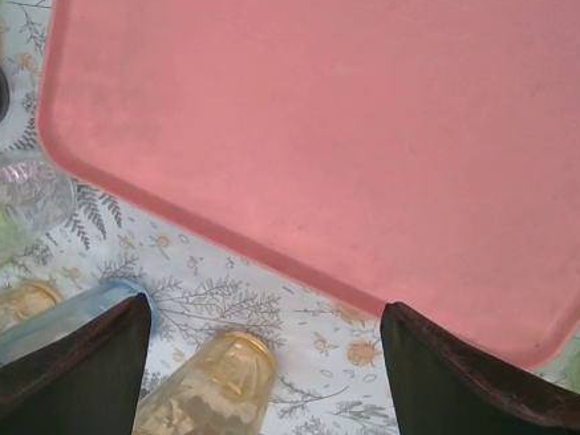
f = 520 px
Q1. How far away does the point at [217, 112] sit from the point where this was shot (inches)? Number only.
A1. 13.4

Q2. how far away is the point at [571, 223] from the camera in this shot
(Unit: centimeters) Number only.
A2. 30.4

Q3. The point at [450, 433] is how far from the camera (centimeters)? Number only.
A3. 9.1

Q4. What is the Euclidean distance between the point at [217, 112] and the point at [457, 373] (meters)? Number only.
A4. 0.278

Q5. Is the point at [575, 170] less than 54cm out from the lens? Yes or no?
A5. Yes

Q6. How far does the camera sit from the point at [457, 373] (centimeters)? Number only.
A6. 9.1

